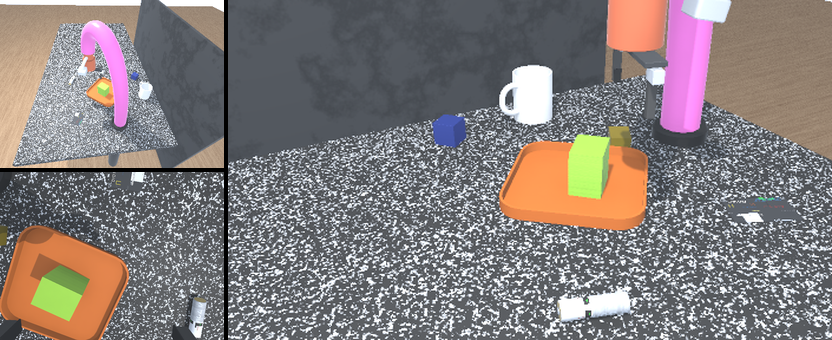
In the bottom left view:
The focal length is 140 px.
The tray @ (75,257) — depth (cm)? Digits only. 24.8
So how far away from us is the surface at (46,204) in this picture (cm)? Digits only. 23.5
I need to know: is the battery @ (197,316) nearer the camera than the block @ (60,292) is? no
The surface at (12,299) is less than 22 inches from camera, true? yes
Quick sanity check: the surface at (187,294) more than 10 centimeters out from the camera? yes
